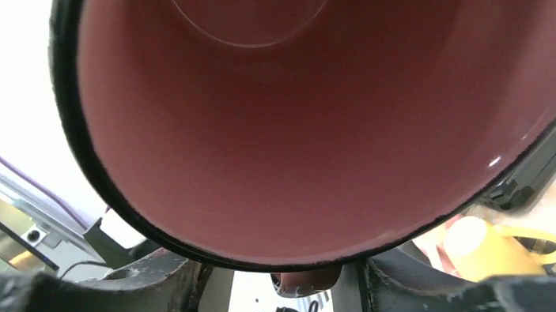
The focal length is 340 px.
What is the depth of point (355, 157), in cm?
9.3
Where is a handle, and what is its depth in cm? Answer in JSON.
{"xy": [552, 257], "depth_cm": 40.2}
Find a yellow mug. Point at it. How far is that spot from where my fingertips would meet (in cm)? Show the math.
Where the fingertips would meet: at (281, 206), depth ~ 14.9 cm
Yellow mug: at (484, 251), depth ~ 38.5 cm
Ahead = object depth - fingertip depth = 38.5 - 14.9 = 23.6 cm
Right of the fingertips ~ 22.4 cm
Down from the fingertips ~ 8.4 cm
Straight-line distance = sqrt(ahead**2 + right**2 + down**2) = sqrt(23.6**2 + 22.4**2 + 8.4**2) = 33.6 cm
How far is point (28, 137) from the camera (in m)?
0.669
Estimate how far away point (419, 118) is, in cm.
9.1
